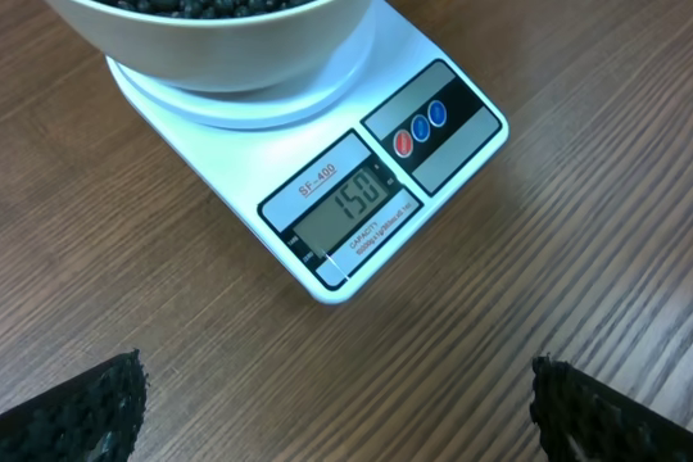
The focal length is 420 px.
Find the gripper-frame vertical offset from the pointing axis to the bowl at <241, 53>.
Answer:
up by 64 mm
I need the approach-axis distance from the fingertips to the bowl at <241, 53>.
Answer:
91 mm
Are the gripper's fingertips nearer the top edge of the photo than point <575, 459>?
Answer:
yes
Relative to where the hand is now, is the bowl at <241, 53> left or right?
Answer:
left
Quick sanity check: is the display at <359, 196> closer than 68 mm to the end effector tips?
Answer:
no
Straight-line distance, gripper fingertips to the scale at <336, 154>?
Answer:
140 mm
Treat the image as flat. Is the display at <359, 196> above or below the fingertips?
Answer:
above
